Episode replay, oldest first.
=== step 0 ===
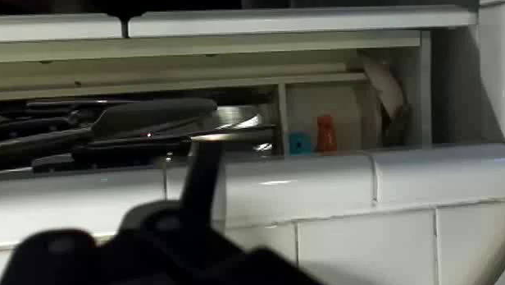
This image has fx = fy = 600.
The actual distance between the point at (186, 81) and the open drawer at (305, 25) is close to 0.131 meters.
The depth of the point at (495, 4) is 0.462 meters.
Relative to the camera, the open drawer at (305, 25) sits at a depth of 0.484 meters.
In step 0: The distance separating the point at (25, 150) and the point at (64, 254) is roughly 0.463 meters.
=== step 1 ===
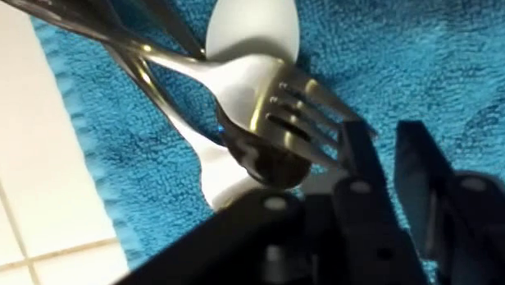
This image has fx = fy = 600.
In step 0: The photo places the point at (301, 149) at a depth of 0.594 meters.
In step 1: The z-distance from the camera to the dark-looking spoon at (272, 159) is 0.220 meters.
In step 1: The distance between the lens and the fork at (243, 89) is 0.213 meters.
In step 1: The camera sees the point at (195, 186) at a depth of 0.240 meters.
